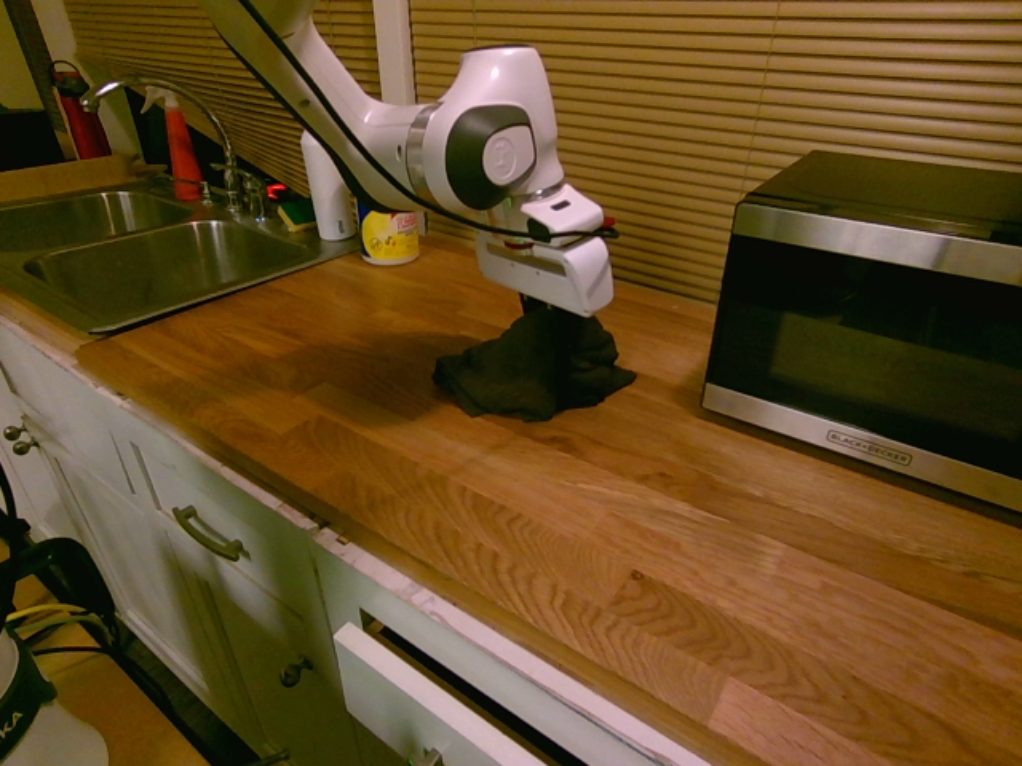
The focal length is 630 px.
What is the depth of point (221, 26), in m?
0.433
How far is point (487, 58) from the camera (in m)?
0.549
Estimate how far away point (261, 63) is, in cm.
46.9
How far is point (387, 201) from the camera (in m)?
0.591
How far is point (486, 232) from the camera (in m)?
0.716
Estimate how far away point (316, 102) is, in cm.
52.5
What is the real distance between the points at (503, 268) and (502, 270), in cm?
0.5
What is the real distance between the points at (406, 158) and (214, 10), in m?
0.174
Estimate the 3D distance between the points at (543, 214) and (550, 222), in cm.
1.4
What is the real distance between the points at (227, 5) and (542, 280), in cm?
36.8
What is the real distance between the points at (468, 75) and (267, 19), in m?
0.189
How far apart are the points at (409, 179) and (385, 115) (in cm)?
7.0
